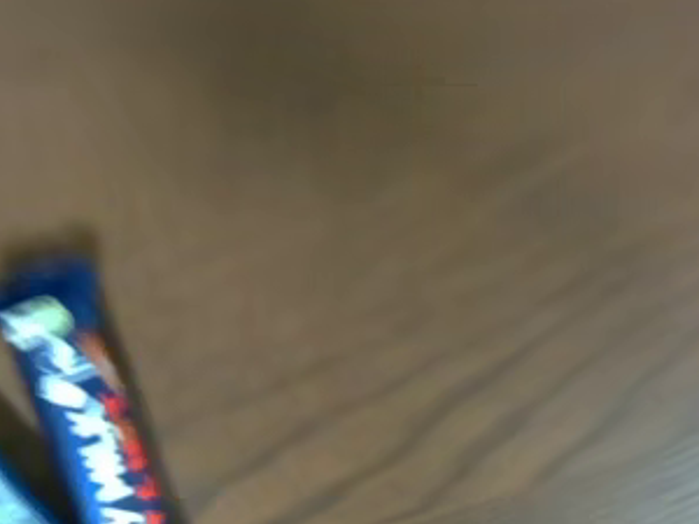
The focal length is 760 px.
Prompt: What depth would a depth sensor at the camera report for the dark blue bar? (Use missing if it's out of view.)
Response: 9.4 inches.

